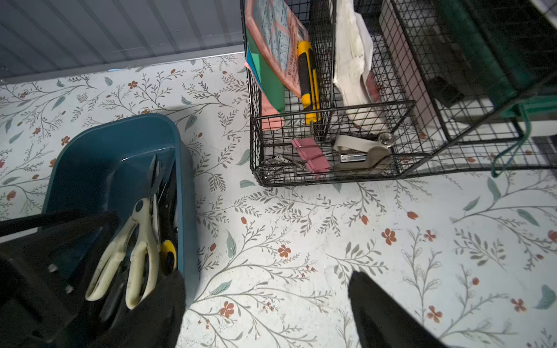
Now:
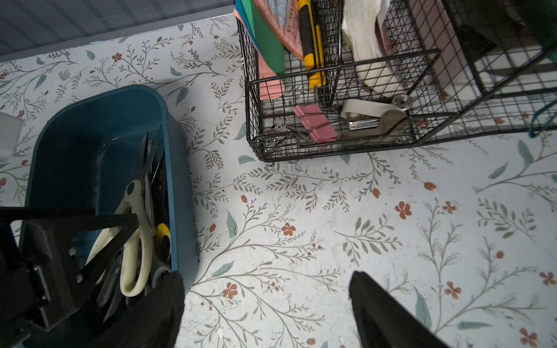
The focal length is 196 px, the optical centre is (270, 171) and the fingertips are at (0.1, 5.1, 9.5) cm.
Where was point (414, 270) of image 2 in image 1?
[399, 293]
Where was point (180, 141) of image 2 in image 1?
[188, 164]
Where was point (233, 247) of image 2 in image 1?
[232, 267]
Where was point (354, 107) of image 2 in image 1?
[345, 142]
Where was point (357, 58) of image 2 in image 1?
[346, 104]
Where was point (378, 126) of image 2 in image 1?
[366, 160]
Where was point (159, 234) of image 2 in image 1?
[165, 250]
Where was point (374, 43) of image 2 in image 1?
[360, 94]
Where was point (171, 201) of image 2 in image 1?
[179, 218]
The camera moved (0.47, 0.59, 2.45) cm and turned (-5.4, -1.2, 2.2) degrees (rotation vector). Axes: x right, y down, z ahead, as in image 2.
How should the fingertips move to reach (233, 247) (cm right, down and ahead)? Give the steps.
Match in image 1: (232, 267)
Lens distortion: small
Corrected for the turn = (232, 267) rotated by (5.4, 1.2, -2.2) degrees = (241, 246)
Shift in x = 241 - 233 = 8 px, too small to triangulate
Depth by eye ≈ 23.4 cm
Right of the camera ≈ -4.4 cm
Down from the camera ≈ 8.6 cm
From the fingertips = (right, down, depth) - fingertips = (-4.4, 8.6, 23.4) - (0.1, 5.1, 9.5) = (-4.5, 3.5, 13.9) cm
Between the fingers? no
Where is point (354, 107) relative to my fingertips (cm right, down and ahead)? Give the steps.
Match in image 1: (345, 142)
Lens distortion: small, but non-square pixels can throw off triangulation
Depth by eye ≈ 22.7 cm
Right of the camera ≈ 9.8 cm
Down from the camera ≈ -6.9 cm
From the fingertips = (right, down, depth) - fingertips = (9.8, -6.9, 22.7) - (0.1, 5.1, 9.5) = (9.7, -12.0, 13.2) cm
Between the fingers? no
